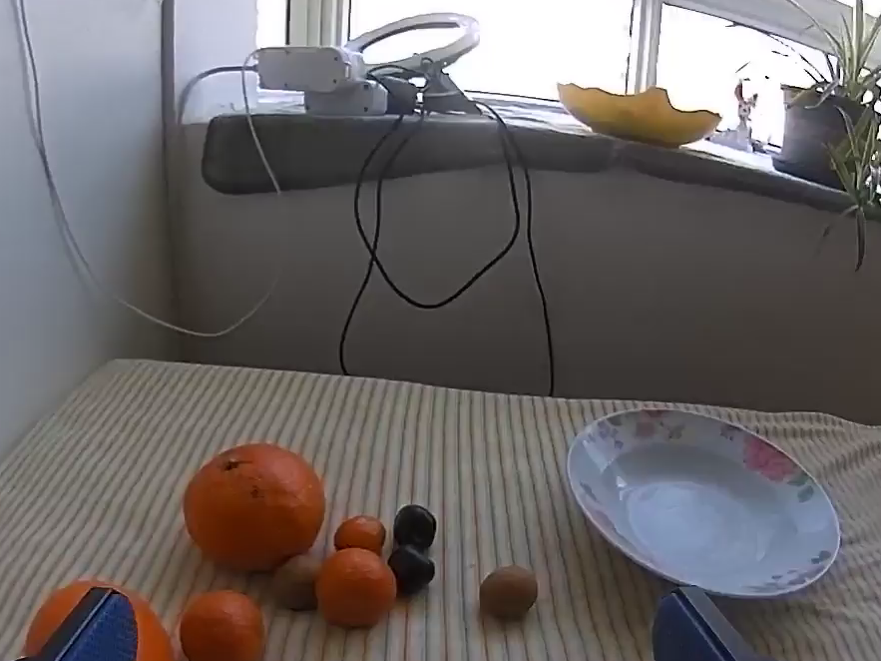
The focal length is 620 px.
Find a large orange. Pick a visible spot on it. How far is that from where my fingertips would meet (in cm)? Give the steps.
Where the fingertips would meet: at (395, 574), depth ≈ 13.1 cm
Large orange: at (255, 508), depth ≈ 28.6 cm
Ahead = object depth - fingertip depth = 28.6 - 13.1 = 15.5 cm
Right of the fingertips ≈ -6.7 cm
Down from the fingertips ≈ 1.0 cm
Distance = √(ahead² + right² + down²) = √(15.5² + (-6.7)² + 1.0²) = 16.9 cm
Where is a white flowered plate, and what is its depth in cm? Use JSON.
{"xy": [698, 499], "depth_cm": 35.7}
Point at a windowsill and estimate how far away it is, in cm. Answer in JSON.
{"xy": [310, 152], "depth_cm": 57.2}
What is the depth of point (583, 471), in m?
0.35
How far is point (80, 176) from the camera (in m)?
0.44
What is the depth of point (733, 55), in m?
1.07
